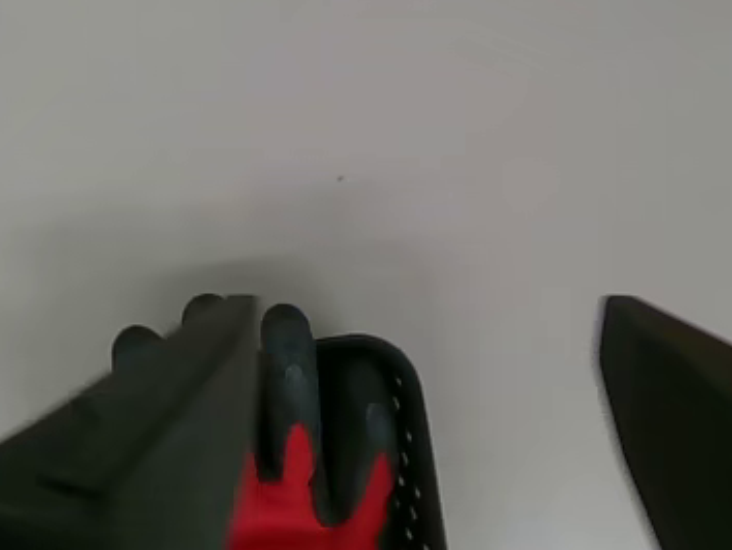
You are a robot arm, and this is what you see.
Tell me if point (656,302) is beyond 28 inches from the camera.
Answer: no
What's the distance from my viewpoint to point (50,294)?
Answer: The estimated depth of point (50,294) from the camera is 15.1 inches.
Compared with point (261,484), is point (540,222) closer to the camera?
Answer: no
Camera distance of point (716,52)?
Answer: The camera's distance to point (716,52) comes out to 19.8 inches.
